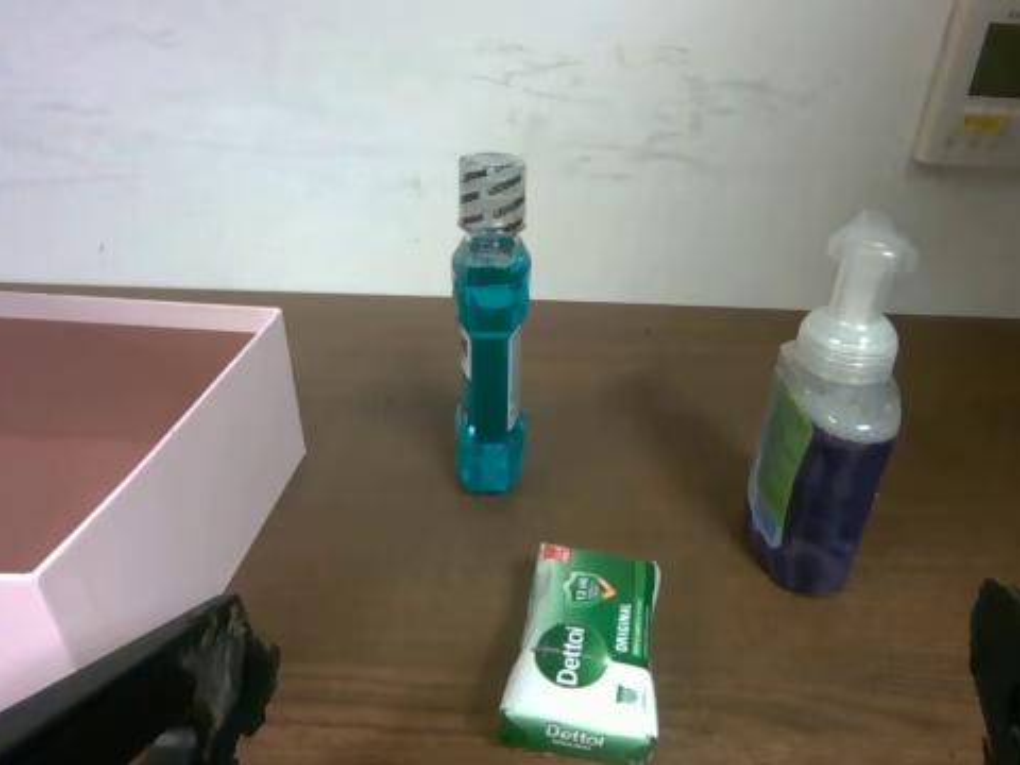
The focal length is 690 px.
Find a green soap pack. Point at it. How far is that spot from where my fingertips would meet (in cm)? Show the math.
Where the fingertips would meet: at (583, 633), depth ≈ 9.5 cm
Green soap pack: at (579, 702), depth ≈ 24.2 cm
Forward = object depth - fingertip depth = 24.2 - 9.5 = 14.7 cm
Right of the fingertips ≈ -0.2 cm
Down from the fingertips ≈ 7.9 cm
Distance = √(forward² + right² + down²) = √(14.7² + (-0.2)² + 7.9²) = 16.7 cm
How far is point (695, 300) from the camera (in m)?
0.642
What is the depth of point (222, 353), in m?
0.368
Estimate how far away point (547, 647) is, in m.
0.258
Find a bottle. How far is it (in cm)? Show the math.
Position in the image: (834, 417)
Edge pixels: (774, 386), (900, 417)
Apparent size = √((900 - 774)² + (417 - 386)²) = 130 px
Real size ≈ 5.6 cm
Depth = focal length × real size / apparent size = 690 × 5.6 / 130 = 29.7 cm
